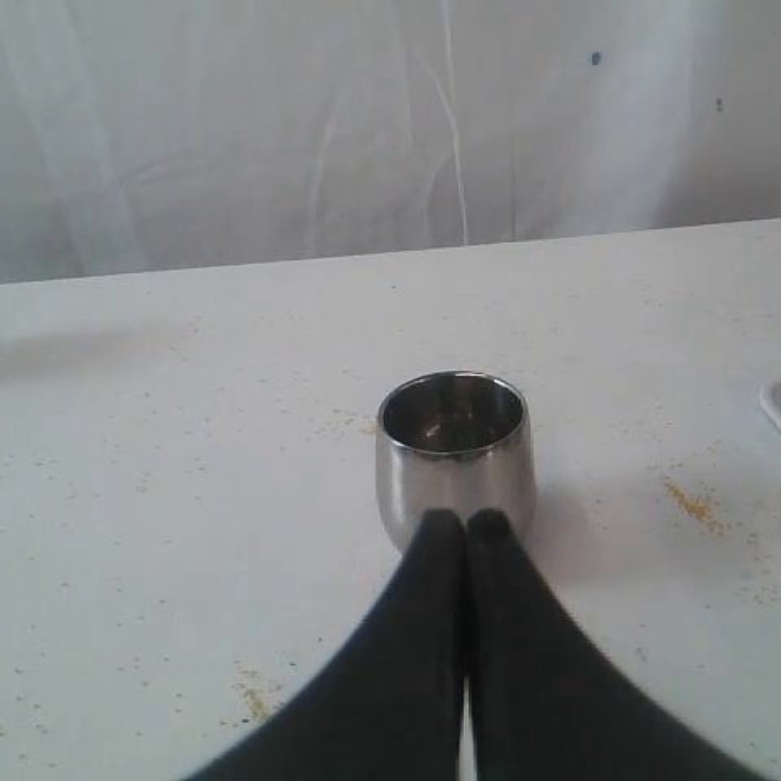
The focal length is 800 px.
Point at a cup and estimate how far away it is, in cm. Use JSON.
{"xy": [453, 431], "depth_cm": 38.6}
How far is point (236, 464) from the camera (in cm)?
45.5
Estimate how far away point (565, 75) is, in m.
0.724
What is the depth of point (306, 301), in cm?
65.5
